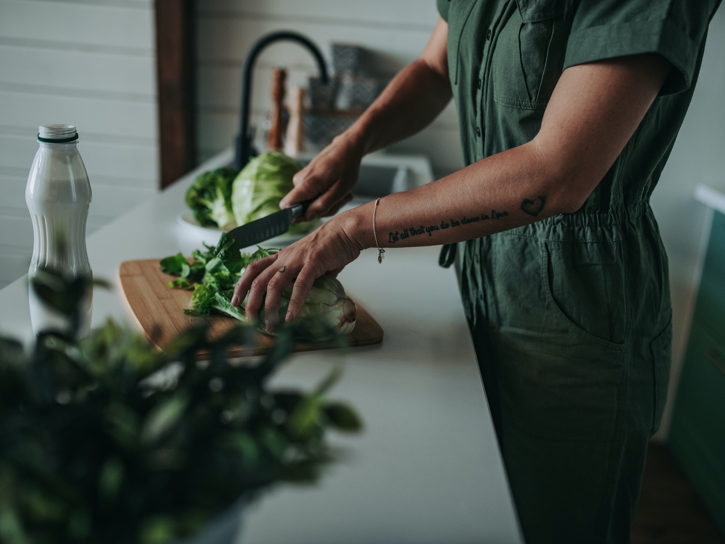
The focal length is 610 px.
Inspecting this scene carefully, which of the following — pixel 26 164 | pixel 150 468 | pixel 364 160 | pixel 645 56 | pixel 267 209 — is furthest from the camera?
pixel 26 164

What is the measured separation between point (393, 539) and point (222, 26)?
2210 millimetres

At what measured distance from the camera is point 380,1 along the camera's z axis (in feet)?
7.45

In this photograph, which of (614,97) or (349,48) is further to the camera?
(349,48)

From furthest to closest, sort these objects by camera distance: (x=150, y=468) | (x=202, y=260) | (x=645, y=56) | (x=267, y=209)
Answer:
1. (x=267, y=209)
2. (x=202, y=260)
3. (x=645, y=56)
4. (x=150, y=468)

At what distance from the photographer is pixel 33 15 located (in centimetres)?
233

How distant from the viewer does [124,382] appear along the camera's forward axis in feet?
1.26

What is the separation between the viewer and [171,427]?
1.12ft

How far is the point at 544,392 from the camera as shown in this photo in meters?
0.96

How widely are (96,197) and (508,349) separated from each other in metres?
2.19

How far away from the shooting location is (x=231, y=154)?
84.1 inches

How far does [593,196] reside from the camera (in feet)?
3.02

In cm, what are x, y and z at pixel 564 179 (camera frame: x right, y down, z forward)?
(25, -11, 76)

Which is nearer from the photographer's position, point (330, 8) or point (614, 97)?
point (614, 97)

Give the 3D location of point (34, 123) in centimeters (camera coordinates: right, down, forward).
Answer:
(-136, -61, 249)

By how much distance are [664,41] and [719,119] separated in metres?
1.72

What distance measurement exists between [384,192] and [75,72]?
1.36 metres

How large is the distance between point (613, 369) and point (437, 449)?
1.46ft

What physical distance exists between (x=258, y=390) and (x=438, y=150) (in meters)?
2.14

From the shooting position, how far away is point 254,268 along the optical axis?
827 mm

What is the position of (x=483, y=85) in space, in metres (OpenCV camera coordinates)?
(0.19, -0.30, 0.98)

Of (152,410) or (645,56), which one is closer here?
(152,410)

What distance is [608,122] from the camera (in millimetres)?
724
